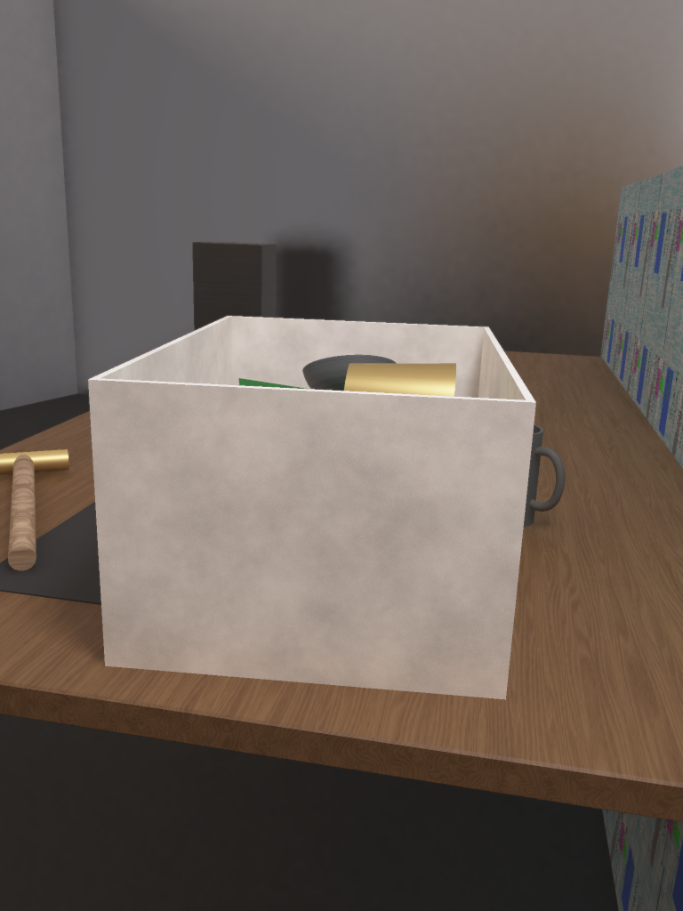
Tell me the distance from the viewpoint to the spot at (373, 890). Use inches.
Answer: It's roughly 53.5 inches from the lens.
Is the spot at (118, 106) nearer to the point the photo was taken from than the hammer at (25, 500)?
Answer: no
how far away is the spot at (441, 673) from the camera in this shot
Use inches.
Answer: I'd estimate 22.7 inches.
What's the z-distance of the spot at (14, 106) from the camera in inches?
Answer: Depth: 170.4 inches.
